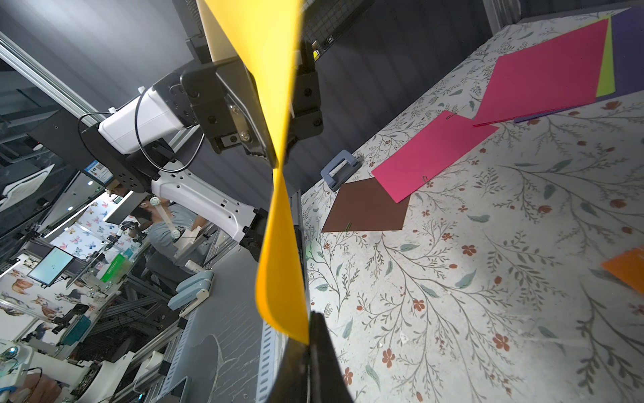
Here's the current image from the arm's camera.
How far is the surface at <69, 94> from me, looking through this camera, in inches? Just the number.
23.8
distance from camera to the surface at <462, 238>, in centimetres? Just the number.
31.6
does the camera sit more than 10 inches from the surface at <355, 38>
Yes
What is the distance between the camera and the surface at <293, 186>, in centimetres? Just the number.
80.6
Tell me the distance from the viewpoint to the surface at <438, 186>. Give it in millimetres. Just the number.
402
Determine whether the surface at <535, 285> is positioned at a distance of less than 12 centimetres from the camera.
No
